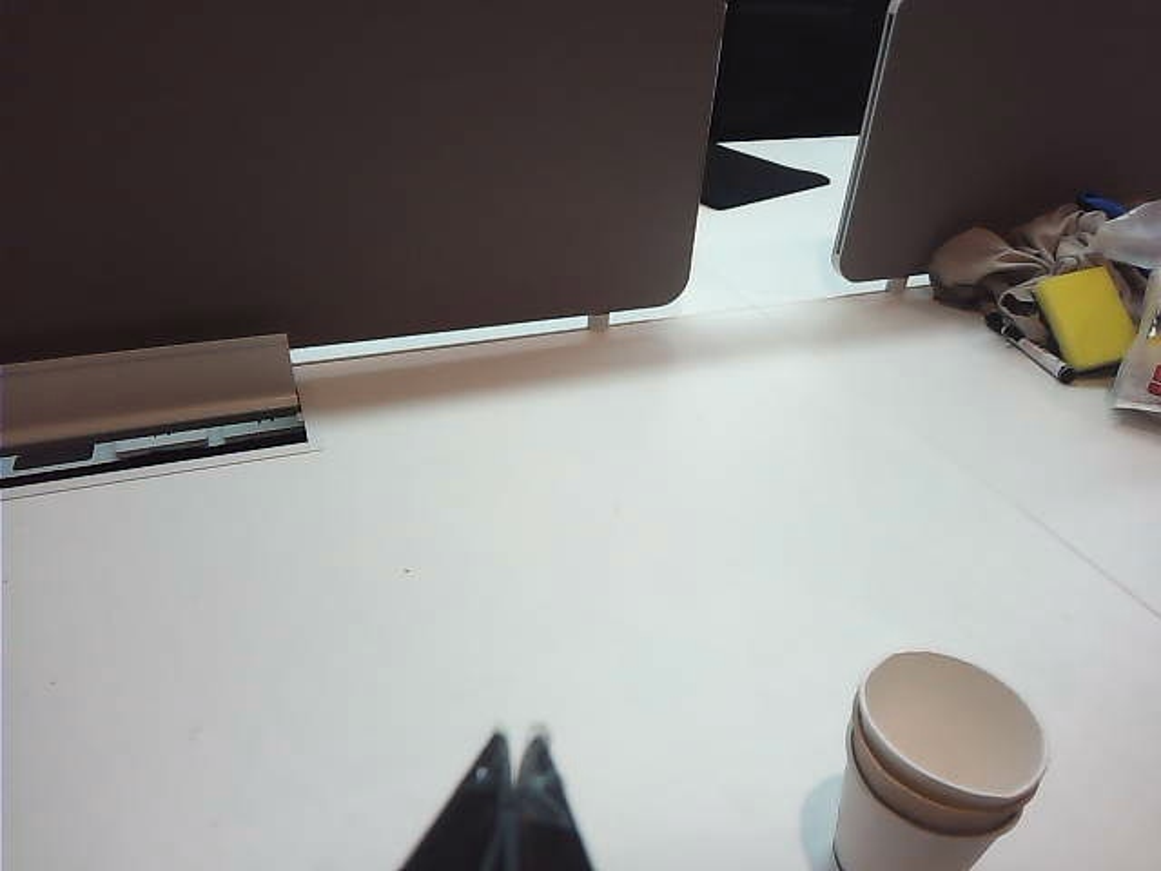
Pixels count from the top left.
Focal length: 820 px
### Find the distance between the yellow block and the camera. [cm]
85.5 centimeters

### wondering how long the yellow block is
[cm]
10.2 centimeters

